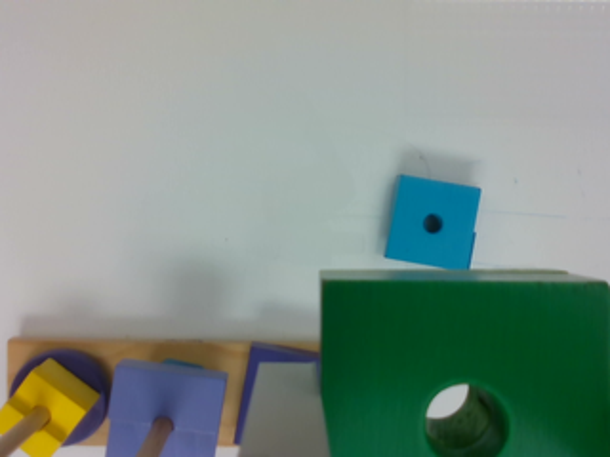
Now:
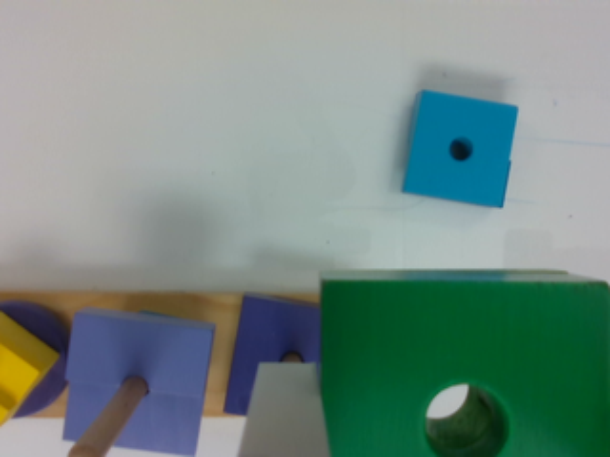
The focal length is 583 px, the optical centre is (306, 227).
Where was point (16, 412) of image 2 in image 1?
[64, 442]
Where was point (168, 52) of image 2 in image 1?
[191, 140]
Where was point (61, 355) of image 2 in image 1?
[101, 395]
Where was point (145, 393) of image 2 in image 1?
[171, 430]
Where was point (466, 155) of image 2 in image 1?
[437, 228]
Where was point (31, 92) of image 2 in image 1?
[77, 173]
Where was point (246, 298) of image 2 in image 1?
[253, 348]
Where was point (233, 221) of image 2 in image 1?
[243, 280]
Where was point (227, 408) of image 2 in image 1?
[237, 440]
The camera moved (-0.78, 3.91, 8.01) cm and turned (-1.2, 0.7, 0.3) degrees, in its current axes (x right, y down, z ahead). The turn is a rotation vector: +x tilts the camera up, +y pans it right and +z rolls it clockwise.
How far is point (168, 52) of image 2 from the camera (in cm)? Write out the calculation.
Match in image 1: (191, 140)
Lens distortion: small
Corrected for the turn = (191, 140) rotated by (1.2, -0.7, -0.3) degrees = (183, 128)
Shift in y = 128 - 52 = 76 px
Pixels from centre = 128 - 227 = -99 px
Depth = (focal length * move down - pixels from centre * move ahead) / shift = (583 * 3.91 - (-99) * 8.01) / 76 = (2279.53 - (-792.99)) / 76 = 3072.52 / 76 = 40.4 cm
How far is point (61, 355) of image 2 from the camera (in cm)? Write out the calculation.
Match in image 1: (101, 395)
Lens distortion: small
Corrected for the turn = (101, 395) rotated by (1.2, -0.7, -0.3) degrees = (95, 384)
Shift in x = 95 - 61 = 34 px
Pixels from centre = 95 - 306 = -211 px
Depth = (focal length * move right - pixels from centre * move ahead) / shift = (583 * (-0.78) - (-211) * 8.01) / 34 = (-454.74 - (-1690.11)) / 34 = 1235.37 / 34 = 36.3 cm
